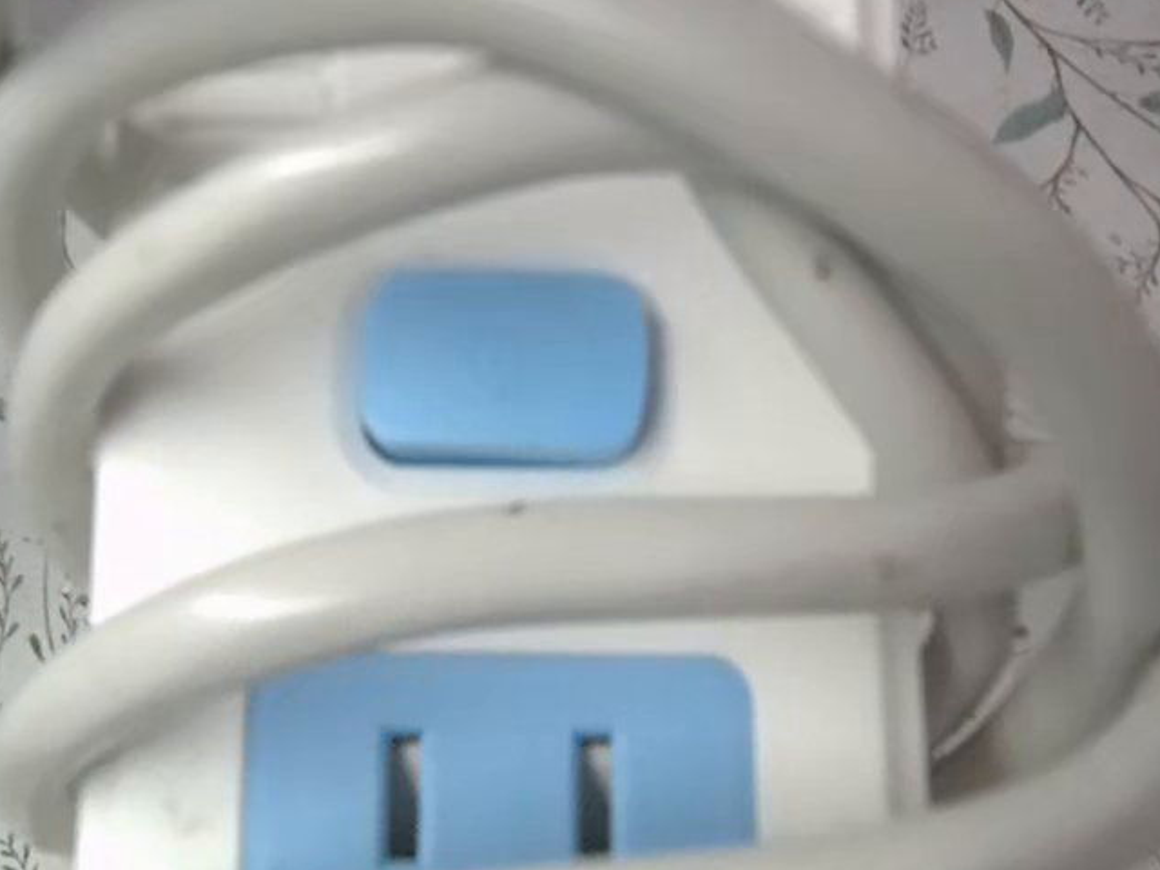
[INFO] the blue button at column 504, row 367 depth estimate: 0.080 meters
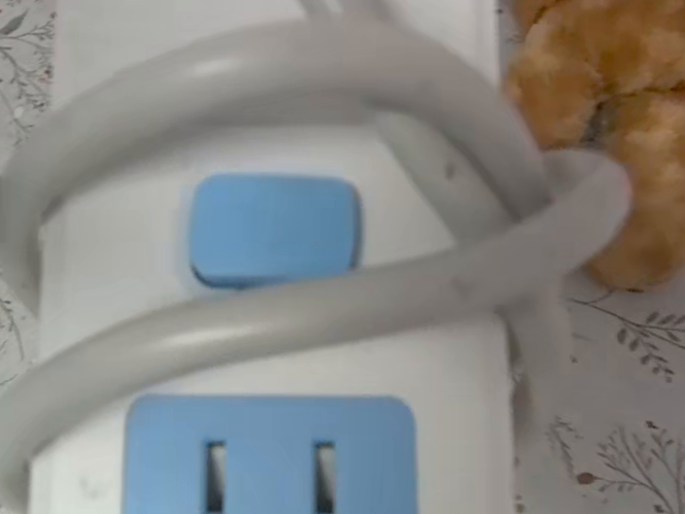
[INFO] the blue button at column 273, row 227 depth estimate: 0.079 meters
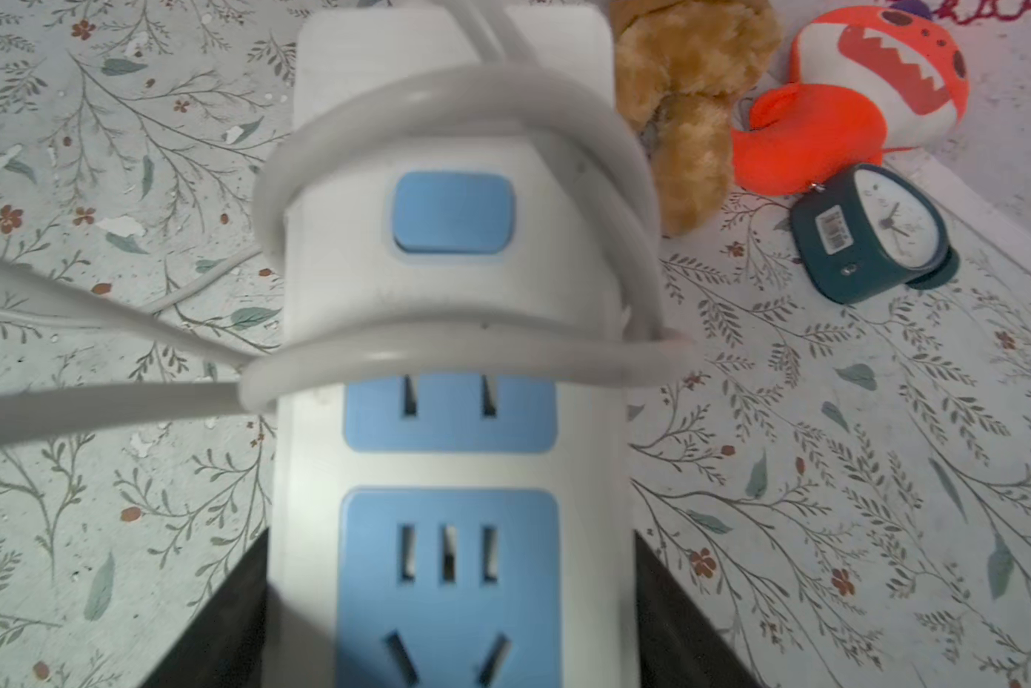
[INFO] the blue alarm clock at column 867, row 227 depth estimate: 0.353 meters
